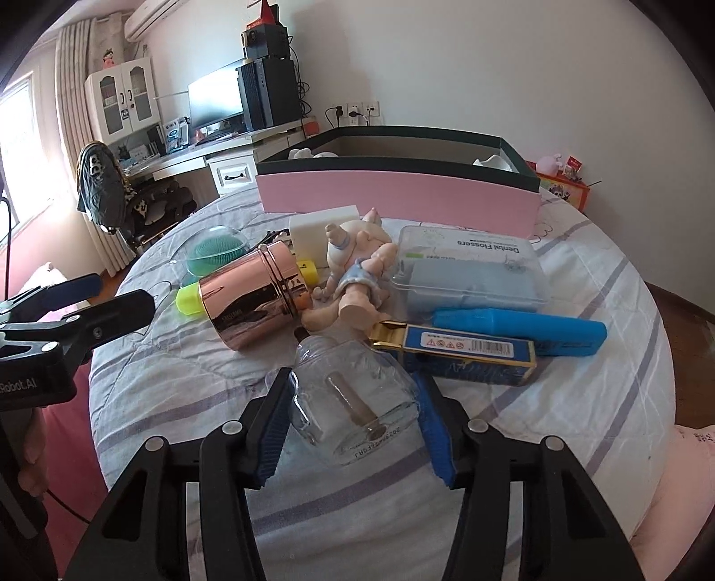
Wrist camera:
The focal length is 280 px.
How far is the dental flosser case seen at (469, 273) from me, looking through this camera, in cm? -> roughly 13.9 cm
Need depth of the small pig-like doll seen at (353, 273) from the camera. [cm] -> roughly 13.8 cm
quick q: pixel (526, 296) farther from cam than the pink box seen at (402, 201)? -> no
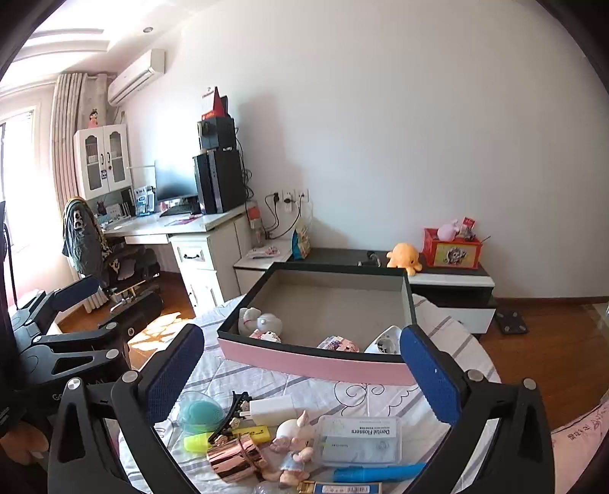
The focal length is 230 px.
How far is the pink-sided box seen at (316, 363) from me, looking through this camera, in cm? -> roughly 28.4 cm
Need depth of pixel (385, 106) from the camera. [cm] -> roughly 109.6 cm
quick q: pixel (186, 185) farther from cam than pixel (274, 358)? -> yes
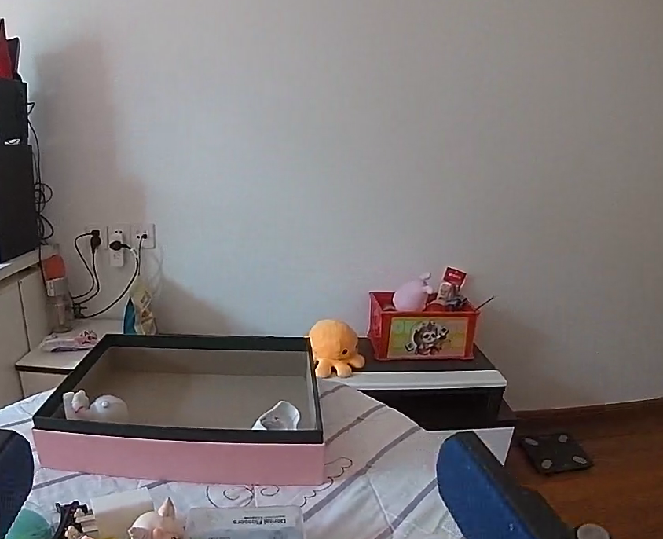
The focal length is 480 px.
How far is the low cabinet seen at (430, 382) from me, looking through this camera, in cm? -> roughly 138.0 cm
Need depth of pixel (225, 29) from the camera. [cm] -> roughly 147.7 cm
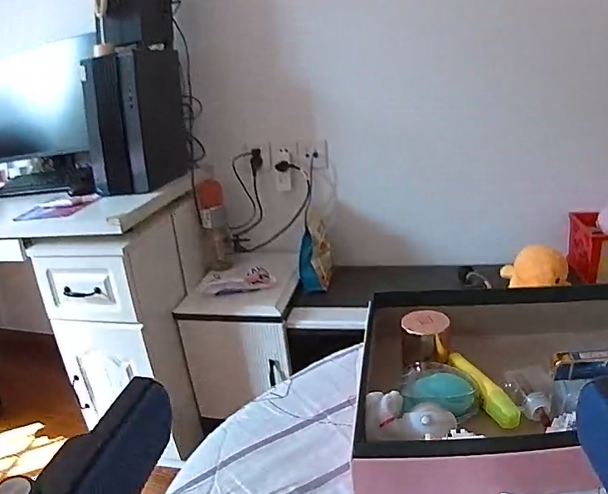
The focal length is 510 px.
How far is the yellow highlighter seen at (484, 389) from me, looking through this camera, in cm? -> roughly 40.0 cm
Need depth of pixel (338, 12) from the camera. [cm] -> roughly 137.5 cm
